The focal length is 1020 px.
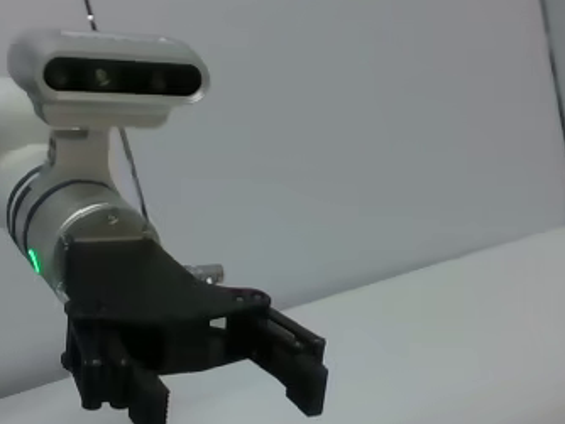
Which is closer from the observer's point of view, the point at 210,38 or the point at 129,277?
the point at 129,277

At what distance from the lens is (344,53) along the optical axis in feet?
3.029

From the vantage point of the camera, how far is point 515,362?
705mm

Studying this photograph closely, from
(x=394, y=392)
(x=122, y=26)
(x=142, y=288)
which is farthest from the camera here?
(x=122, y=26)

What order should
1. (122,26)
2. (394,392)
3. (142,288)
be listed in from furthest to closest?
1. (122,26)
2. (394,392)
3. (142,288)

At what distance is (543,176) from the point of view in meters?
0.988

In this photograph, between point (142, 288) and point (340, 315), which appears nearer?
point (142, 288)

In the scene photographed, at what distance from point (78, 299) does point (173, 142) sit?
1.551 feet

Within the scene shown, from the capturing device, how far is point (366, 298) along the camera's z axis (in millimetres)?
921

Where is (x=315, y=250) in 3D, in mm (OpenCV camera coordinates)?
(31, 36, 950)

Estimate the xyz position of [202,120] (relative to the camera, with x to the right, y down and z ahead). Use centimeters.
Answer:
(-7.1, -8.1, 90.6)

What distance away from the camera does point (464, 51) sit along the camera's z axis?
0.949 meters

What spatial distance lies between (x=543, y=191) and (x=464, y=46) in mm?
162

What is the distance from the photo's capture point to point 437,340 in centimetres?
77.8

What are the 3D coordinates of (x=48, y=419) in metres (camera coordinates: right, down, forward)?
(-0.182, 0.162, 0.792)

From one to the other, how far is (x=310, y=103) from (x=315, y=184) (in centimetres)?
7.4

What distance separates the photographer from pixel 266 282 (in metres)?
0.944

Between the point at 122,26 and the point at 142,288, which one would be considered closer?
the point at 142,288

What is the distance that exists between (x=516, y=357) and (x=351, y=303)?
8.94 inches

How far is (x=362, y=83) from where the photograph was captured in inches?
36.70

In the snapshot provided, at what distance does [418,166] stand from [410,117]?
0.047m

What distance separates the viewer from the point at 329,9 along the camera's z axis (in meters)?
0.913

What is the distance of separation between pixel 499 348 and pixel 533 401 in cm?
9.9
